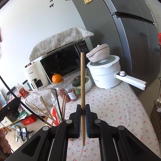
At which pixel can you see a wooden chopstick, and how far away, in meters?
(82, 79), 0.116 meters

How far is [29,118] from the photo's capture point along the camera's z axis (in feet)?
2.769

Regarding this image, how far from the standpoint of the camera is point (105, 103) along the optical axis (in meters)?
0.411

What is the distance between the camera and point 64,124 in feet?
0.233

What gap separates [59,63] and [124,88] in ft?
1.840

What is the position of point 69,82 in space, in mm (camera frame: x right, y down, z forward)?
(-108, 18, 752)

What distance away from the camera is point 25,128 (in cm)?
71.9

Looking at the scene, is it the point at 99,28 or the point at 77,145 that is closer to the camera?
the point at 77,145

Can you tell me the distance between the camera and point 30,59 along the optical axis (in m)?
0.511

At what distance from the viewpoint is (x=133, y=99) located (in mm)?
338

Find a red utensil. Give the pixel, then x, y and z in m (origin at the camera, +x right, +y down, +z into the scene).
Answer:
(55, 114), at (-0.103, 0.134, 0.275)

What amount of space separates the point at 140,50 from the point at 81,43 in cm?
51.4

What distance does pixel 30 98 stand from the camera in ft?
2.273

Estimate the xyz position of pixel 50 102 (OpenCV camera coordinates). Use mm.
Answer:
(-325, 235, 755)

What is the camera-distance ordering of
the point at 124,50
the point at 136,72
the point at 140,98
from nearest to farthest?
the point at 124,50 → the point at 136,72 → the point at 140,98

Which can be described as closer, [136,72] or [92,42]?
[136,72]

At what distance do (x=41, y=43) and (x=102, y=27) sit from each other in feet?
1.798

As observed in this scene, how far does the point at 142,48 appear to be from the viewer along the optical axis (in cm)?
45.2

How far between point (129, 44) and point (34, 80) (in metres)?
0.882
